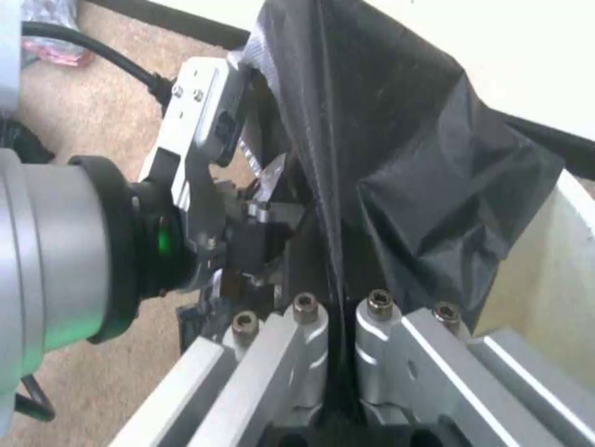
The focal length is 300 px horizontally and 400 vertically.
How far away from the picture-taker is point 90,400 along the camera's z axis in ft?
1.673

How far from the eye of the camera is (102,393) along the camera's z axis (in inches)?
20.11

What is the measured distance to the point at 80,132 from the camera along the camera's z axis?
72.5cm

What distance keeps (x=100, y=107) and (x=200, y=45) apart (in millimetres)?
276

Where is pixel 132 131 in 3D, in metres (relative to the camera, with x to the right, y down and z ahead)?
(-0.387, -0.162, 0.698)

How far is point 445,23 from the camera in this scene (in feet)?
1.466

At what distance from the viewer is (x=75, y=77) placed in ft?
2.604

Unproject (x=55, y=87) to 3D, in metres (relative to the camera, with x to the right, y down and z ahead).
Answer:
(-0.648, -0.274, 0.793)

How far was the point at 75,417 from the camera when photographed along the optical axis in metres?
0.505

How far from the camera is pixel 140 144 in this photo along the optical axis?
2.236ft

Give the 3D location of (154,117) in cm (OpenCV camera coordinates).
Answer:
(-33.6, -18.8, 69.9)

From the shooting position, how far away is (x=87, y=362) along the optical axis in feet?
1.744

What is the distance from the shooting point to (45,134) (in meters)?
0.744

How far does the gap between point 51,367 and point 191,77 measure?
0.563 meters
